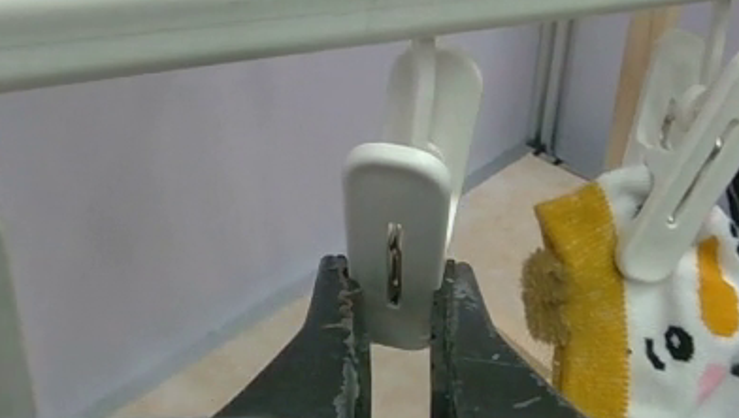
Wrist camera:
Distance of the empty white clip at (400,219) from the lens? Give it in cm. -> 11.4 cm
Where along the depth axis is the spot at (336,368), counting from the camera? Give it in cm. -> 9.5 cm
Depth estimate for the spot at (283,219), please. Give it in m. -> 0.735 m
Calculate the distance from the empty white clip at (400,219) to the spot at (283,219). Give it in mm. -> 626 mm
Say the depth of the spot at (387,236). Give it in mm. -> 116 mm
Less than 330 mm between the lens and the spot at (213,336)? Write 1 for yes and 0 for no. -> 0
